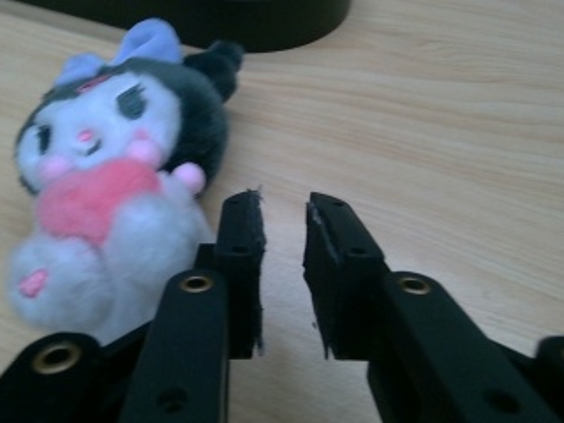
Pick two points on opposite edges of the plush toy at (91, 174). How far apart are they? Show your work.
Physical span ≈ 5.9 cm
Edge pixels: (19, 162), (199, 193)
Span in pixels = √((199 − 19)² + (193 − 162)²) = 183 px
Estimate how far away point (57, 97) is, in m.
0.126
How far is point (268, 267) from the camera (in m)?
0.142
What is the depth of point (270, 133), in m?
0.181
